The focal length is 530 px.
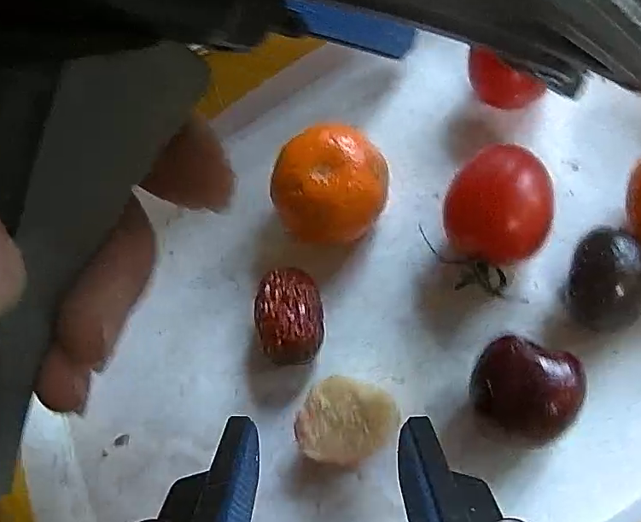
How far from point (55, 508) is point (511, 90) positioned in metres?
0.208

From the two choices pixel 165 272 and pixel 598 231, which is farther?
pixel 165 272

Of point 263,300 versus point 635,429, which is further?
point 263,300

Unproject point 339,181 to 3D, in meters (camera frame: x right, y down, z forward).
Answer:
(0.005, -0.022, 0.146)

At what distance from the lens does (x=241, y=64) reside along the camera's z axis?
7.07 inches

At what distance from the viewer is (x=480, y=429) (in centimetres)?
13.3

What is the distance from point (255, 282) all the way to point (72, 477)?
102 mm

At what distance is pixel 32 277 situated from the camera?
6.4 centimetres

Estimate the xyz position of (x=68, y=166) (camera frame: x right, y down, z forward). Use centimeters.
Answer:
(-3.2, -1.3, 6.2)

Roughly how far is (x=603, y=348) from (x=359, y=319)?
0.238 feet

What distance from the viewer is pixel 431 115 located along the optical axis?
0.575ft

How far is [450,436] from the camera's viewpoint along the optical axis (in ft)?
0.445

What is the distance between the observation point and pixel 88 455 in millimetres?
173

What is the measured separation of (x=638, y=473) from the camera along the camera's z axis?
113mm

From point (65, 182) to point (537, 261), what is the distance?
0.417 ft

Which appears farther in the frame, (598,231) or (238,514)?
(598,231)

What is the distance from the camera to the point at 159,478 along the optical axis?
0.160 metres

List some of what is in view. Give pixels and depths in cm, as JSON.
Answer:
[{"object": "dark plum", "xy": [608, 280], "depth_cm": 11.8}, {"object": "dark cherry", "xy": [529, 387], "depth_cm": 11.4}, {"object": "red date", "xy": [288, 314], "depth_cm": 15.0}]
